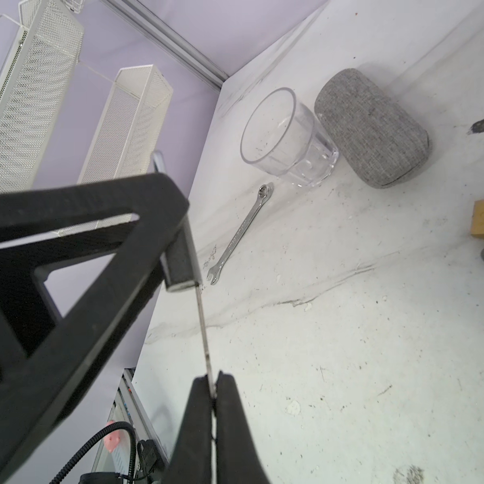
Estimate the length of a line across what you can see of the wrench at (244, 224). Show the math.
Actual size ≈ 18.0 cm
Edges: (209, 281), (271, 182)
Size in the image = sqrt((271 - 209)^2 + (281 - 182)^2) = 117 px
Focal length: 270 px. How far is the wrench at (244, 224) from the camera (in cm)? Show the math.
Depth = focal length * actual size / size in the image = 270 * 18.0 / 117 = 41.5 cm
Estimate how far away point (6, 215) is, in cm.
7.1
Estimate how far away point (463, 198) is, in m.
0.209
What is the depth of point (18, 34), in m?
0.489
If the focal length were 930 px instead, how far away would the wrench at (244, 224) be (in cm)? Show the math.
Depth = focal length * actual size / size in the image = 930 * 18.0 / 117 = 143.1 cm
